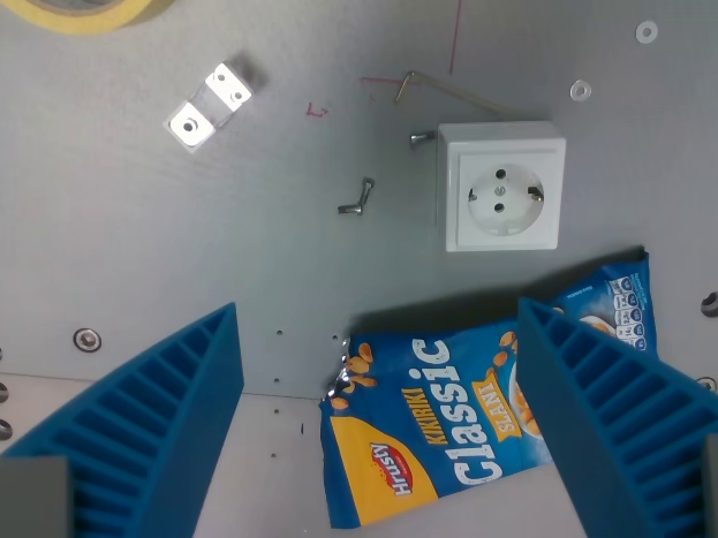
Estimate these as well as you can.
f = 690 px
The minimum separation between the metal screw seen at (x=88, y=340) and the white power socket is 23.1 centimeters.
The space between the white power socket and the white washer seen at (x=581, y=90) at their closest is 2.1 centimeters.
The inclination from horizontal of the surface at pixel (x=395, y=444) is 4°.
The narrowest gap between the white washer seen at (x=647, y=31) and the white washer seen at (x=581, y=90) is 3.3 centimeters.
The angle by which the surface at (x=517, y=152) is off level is 6°.
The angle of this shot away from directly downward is 24°.
